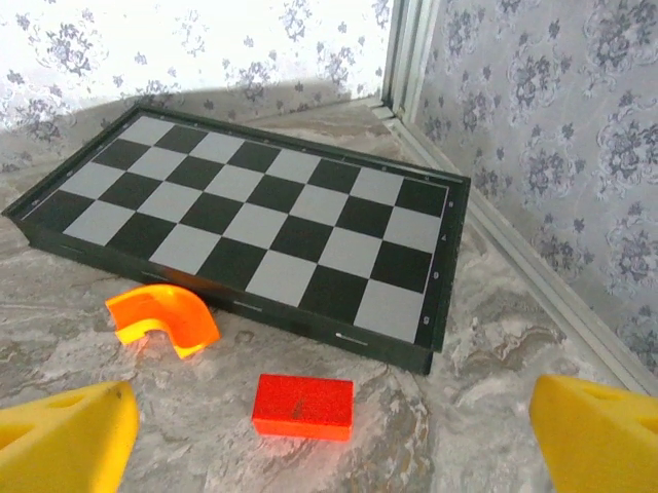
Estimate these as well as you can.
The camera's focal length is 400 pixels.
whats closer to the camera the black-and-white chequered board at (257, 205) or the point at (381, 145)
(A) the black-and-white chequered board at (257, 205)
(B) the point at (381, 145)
A
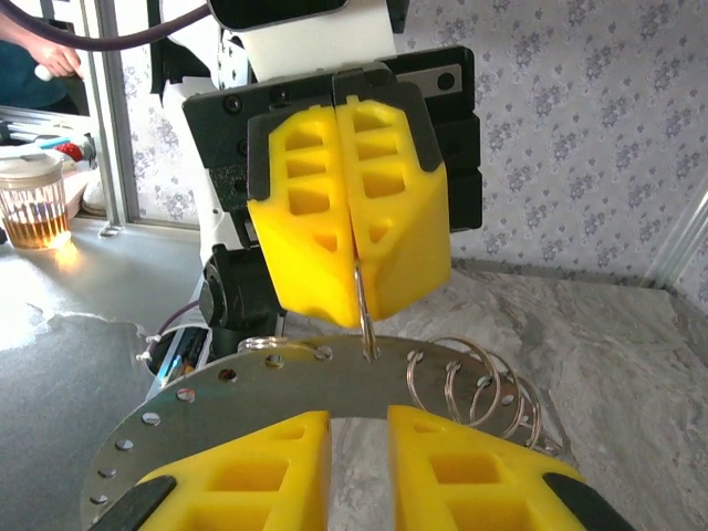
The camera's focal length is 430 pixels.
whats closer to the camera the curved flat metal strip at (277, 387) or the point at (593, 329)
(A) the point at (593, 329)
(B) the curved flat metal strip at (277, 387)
B
